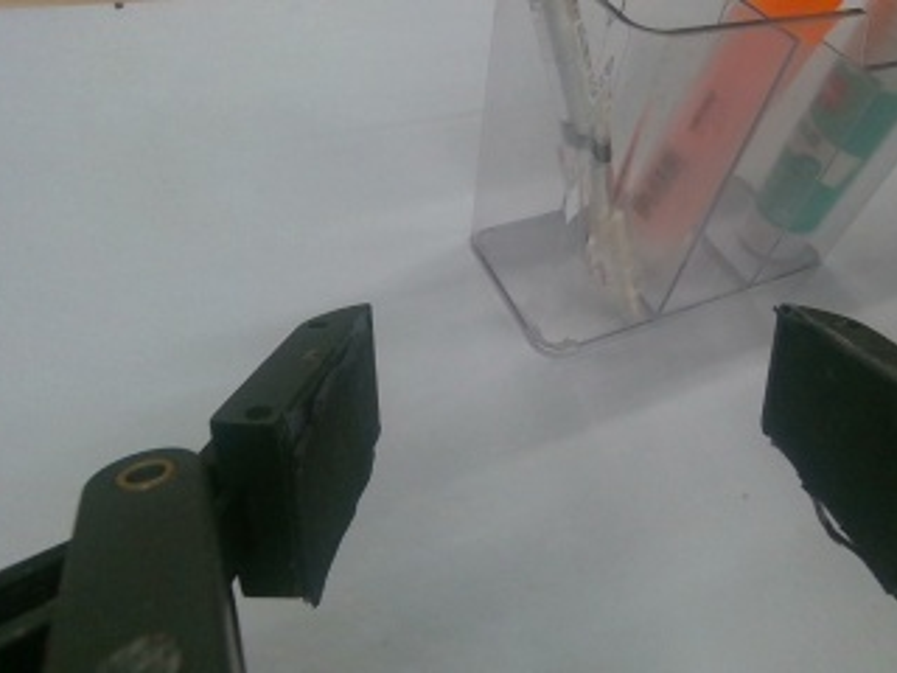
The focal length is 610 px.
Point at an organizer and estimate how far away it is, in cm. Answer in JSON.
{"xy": [702, 267], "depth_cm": 19.0}
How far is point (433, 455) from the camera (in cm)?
16.5
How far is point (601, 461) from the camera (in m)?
0.17
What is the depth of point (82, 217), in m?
0.20
